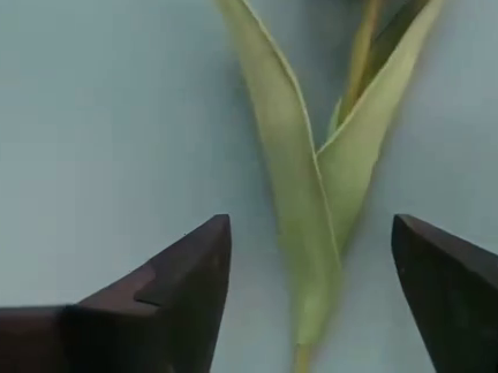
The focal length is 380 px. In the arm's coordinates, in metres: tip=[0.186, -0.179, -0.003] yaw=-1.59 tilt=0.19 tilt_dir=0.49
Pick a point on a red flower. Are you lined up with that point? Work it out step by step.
Red flower: pixel (325, 166)
Spot straight below the gripper: (321, 227)
Offset right in the image ≈ 0.002 m
Offset up in the image ≈ 0.018 m
Image right, in the arm's axes = (cos(yaw), sin(yaw)) = (cos(-1.59), sin(-1.59)) = (-0.019, -1.000)
Image up, in the arm's axes = (-sin(yaw), cos(yaw)) = (1.000, -0.019)
Move = offset right × image right + offset up × image up = 0.002 × (-0.019, -1.000) + 0.018 × (1.000, -0.019) = (0.018, -0.002) m
Target = tip + move = (0.186, -0.179) + (0.018, -0.002) = (0.204, -0.181) m
Distance to move = √(0.018² + (-0.002)²) = 0.018 m
Lined up (within 0.02 m)? 0.018 < 0.02, so yes
